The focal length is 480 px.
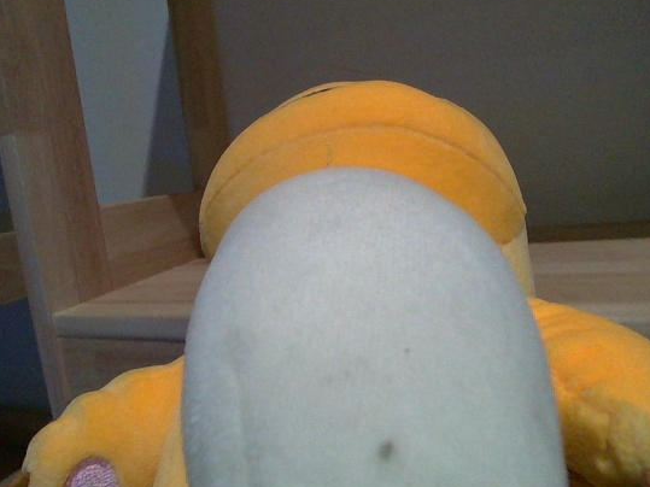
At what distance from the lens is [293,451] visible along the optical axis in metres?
0.07

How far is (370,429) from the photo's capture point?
7.3 centimetres

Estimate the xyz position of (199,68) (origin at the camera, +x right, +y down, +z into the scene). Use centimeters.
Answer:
(-14.8, -20.7, 55.7)

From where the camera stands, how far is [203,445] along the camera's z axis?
0.09 meters

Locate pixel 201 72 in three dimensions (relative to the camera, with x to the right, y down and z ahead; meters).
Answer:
(-0.146, -0.203, 0.561)

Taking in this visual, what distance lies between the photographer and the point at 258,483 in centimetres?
7.6

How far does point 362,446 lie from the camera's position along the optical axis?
0.236 feet

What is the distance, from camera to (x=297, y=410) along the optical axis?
76mm

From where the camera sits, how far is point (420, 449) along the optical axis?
7.2 centimetres

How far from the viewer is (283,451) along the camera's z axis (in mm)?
75

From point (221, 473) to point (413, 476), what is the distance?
3.3cm

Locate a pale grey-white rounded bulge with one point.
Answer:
(368, 355)

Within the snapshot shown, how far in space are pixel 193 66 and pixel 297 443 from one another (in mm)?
558
